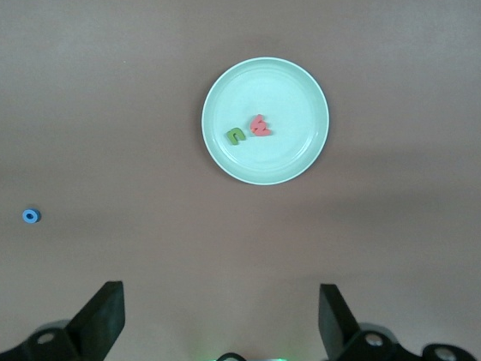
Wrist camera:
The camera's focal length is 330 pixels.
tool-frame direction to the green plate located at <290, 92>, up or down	up
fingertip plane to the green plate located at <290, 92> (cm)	38
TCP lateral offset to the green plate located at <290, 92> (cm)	right by 8
